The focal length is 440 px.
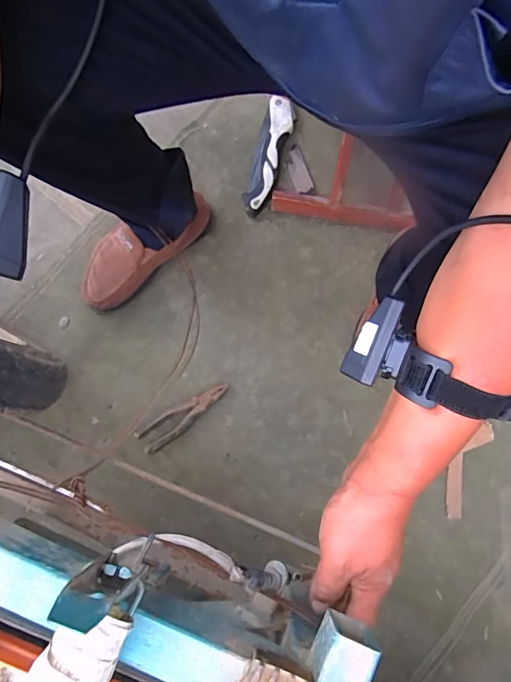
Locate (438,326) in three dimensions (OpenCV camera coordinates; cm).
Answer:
(12.4, -1.0, 28.7)

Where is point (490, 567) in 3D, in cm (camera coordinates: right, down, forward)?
(39.1, 37.6, 67.3)

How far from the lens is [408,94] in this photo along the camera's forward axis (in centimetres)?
24.8

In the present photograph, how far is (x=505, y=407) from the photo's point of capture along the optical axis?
286 millimetres

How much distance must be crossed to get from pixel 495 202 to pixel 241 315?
0.526m

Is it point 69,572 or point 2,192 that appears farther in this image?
point 2,192

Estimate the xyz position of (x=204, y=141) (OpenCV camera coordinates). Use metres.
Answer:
(-0.087, -0.355, 0.825)

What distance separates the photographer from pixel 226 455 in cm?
71.9

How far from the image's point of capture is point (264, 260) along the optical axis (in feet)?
2.562

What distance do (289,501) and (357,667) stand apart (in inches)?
18.54

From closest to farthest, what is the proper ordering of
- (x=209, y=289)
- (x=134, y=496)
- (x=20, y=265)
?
(x=20, y=265) → (x=134, y=496) → (x=209, y=289)

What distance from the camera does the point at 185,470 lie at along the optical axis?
0.708 meters

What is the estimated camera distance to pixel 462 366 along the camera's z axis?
0.275 meters

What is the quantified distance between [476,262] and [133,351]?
1.991ft

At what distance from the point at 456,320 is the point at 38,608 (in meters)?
0.302

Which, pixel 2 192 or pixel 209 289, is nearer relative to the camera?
pixel 2 192

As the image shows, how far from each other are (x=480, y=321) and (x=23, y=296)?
72.4 centimetres

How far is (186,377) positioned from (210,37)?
18.64 inches

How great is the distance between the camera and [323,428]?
0.727 m

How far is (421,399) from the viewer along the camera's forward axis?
292 mm

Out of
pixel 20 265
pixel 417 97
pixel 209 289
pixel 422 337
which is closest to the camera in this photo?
pixel 417 97

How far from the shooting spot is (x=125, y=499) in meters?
0.695

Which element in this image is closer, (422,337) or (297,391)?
(422,337)
